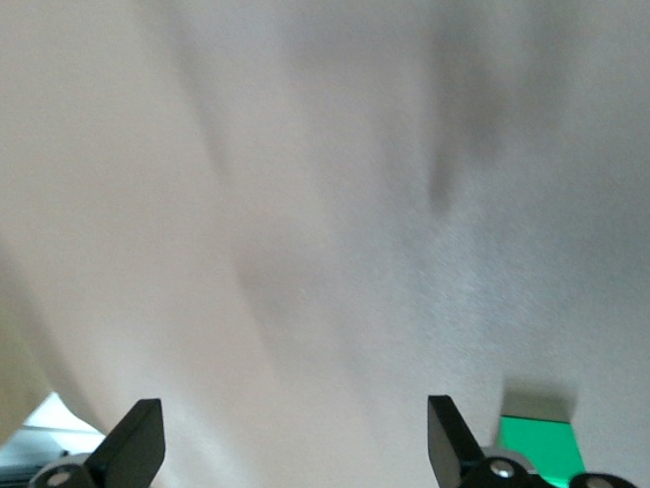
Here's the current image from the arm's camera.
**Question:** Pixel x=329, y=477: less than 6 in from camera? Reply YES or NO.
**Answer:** NO

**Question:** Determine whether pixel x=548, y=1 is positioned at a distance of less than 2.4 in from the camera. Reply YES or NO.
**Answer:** NO

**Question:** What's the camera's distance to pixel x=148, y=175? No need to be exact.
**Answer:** 8 in

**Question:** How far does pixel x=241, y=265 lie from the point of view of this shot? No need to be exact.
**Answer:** 9 in

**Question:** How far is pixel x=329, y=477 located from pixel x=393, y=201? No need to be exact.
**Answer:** 8 in

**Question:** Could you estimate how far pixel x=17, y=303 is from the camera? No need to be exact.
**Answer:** 11 in

